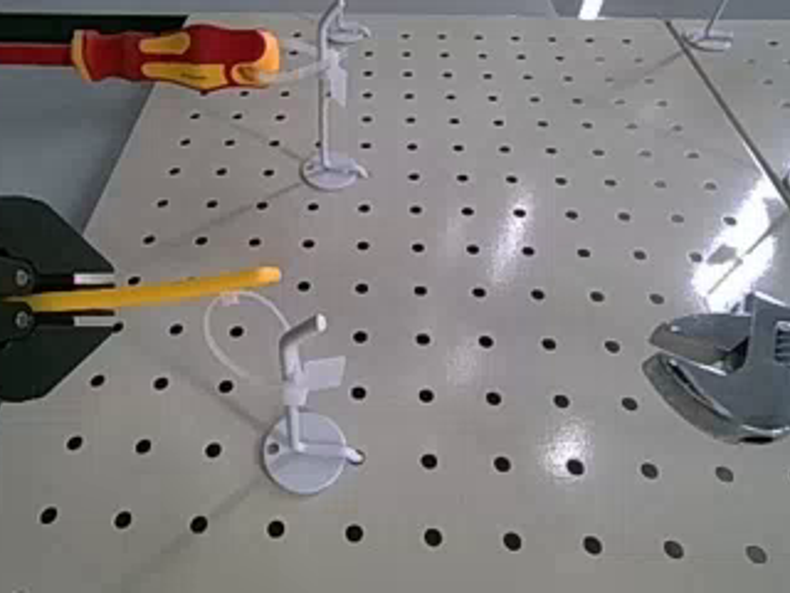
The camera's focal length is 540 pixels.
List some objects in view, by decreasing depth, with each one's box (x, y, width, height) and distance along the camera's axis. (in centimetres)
1. white metal hook: [326, 0, 44, 44], 42.4 cm
2. white metal hook: [684, 0, 49, 52], 41.1 cm
3. white metal hook: [301, 0, 67, 190], 31.7 cm
4. white metal hook: [264, 314, 101, 180], 21.2 cm

